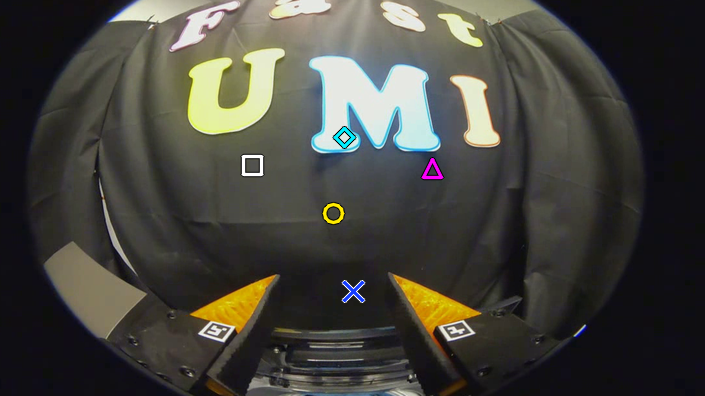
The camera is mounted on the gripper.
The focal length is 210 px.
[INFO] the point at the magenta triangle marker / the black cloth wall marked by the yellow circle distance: 30.6cm
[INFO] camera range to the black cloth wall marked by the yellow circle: 52.9cm
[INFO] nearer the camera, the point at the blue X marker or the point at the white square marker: the point at the white square marker
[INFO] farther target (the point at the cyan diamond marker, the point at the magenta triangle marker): the point at the magenta triangle marker
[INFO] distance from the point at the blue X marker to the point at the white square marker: 50.5cm
